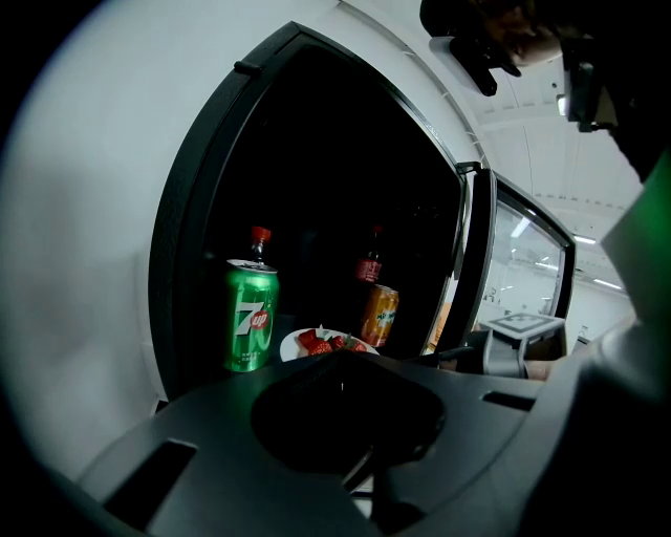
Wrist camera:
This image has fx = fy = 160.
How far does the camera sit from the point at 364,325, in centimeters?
28.1 cm.
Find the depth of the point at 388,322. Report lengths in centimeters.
27.2 cm.
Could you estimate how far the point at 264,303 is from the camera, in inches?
5.5 in.
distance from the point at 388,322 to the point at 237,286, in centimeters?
24.7 cm.
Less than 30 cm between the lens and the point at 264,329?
Yes.
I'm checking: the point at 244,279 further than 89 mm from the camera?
Yes.
